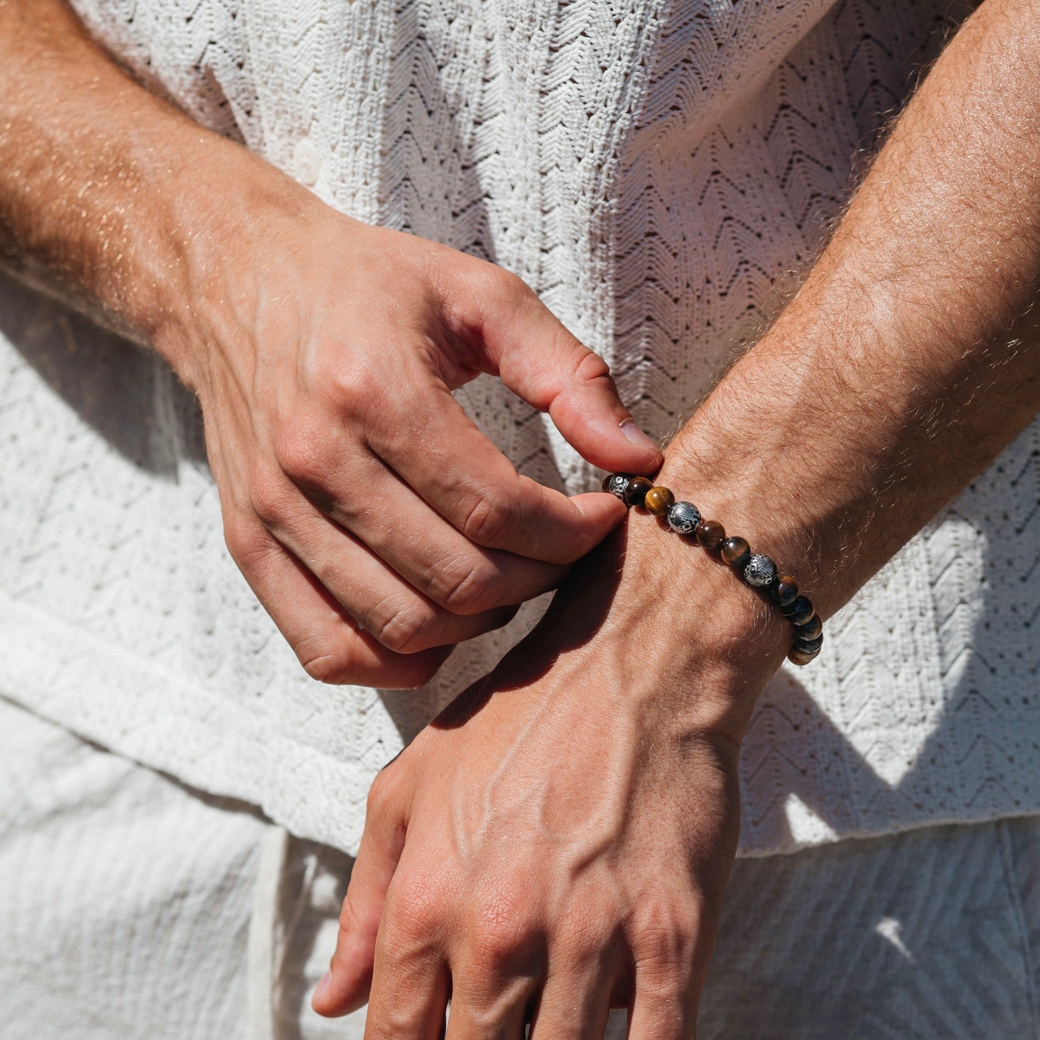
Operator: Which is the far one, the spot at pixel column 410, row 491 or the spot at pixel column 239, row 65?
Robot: Between the spot at pixel column 239, row 65 and the spot at pixel column 410, row 491, the one that lies farther from the camera is the spot at pixel column 239, row 65.
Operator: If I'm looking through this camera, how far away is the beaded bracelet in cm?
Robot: The z-distance from the camera to the beaded bracelet is 33.9 centimeters.
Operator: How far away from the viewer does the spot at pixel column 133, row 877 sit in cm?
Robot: From the viewpoint of this photo, the spot at pixel column 133, row 877 is 45.6 centimeters away.
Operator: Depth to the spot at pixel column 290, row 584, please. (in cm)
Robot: The range from the camera to the spot at pixel column 290, row 584 is 35.8 centimeters.
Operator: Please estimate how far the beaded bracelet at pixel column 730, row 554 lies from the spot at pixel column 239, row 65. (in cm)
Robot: Measured in 3D, the distance from the beaded bracelet at pixel column 730, row 554 to the spot at pixel column 239, row 65 is 21.0 centimeters.
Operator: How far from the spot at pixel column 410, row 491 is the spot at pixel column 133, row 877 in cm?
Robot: Going straight from the spot at pixel column 133, row 877 to the spot at pixel column 410, row 491 covers 20.0 centimeters.
